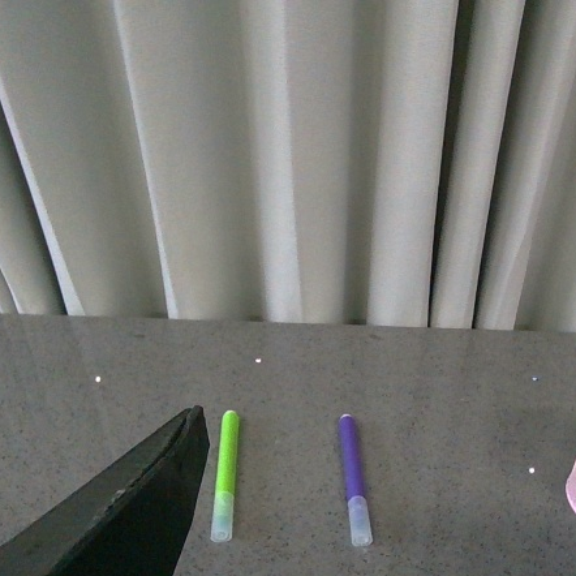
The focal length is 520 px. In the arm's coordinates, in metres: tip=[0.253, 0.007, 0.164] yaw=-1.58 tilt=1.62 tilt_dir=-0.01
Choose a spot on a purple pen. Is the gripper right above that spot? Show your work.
Purple pen: pixel (355, 485)
Where the gripper would land: below the picture
Gap right in the picture ≈ -0.009 m
Gap up in the picture ≈ 0.243 m
Picture right, in the arm's axes = (cos(yaw), sin(yaw)) = (cos(-1.58), sin(-1.58)) = (-0.009, -1.000)
Picture up, in the arm's axes = (-sin(yaw), cos(yaw)) = (1.000, -0.009)
Move = gap right × picture right + gap up × picture up = -0.009 × (-0.009, -1.000) + 0.243 × (1.000, -0.009) = (0.243, 0.007) m
Target = tip + move = (0.253, 0.007) + (0.243, 0.007) = (0.496, 0.014) m
Distance to move = √(0.243² + 0.007²) = 0.243 m
Lined up (within 0.02 m)? 0.243 ≥ 0.02, so no
